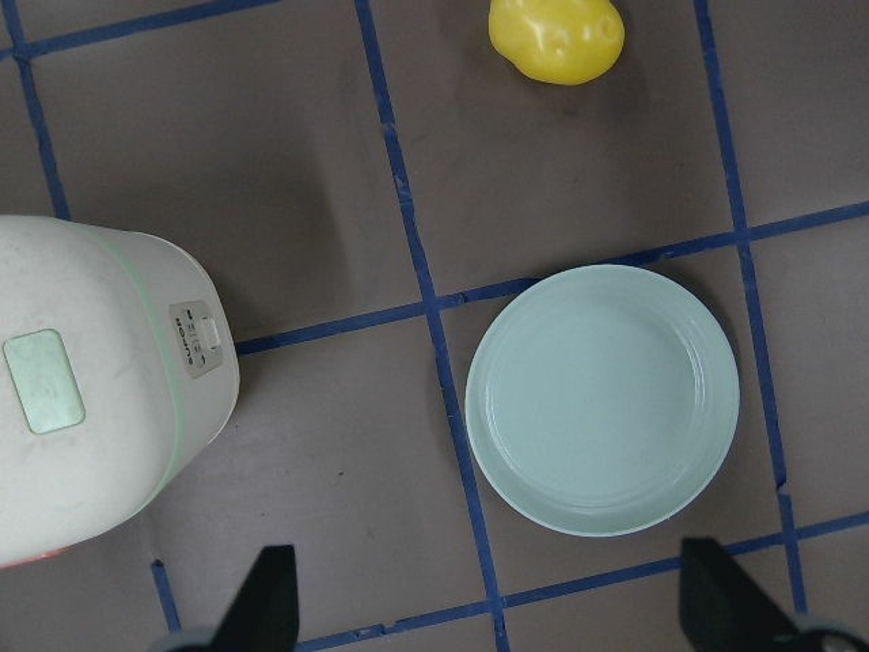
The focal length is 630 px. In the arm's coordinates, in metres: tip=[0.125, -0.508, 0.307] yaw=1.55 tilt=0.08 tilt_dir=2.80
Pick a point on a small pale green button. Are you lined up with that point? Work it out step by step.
Small pale green button: pixel (37, 360)
Spot straight below the gripper: (443, 389)
Gap right in the image ≈ -0.188 m
Gap up in the image ≈ 0.043 m
Image right, in the arm's axes = (cos(yaw), sin(yaw)) = (cos(1.55), sin(1.55)) = (0.021, 1.000)
Image up, in the arm's axes = (-sin(yaw), cos(yaw)) = (-1.000, 0.021)
Move = gap right × image right + gap up × image up = -0.188 × (0.021, 1.000) + 0.043 × (-1.000, 0.021) = (-0.047, -0.187) m
New position = tip + move = (0.125, -0.508) + (-0.047, -0.187) = (0.078, -0.695) m
Length of the move = √((-0.047)² + (-0.187)²) = 0.193 m
Lined up (within 0.02 m)? 0.193 ≥ 0.02, so no
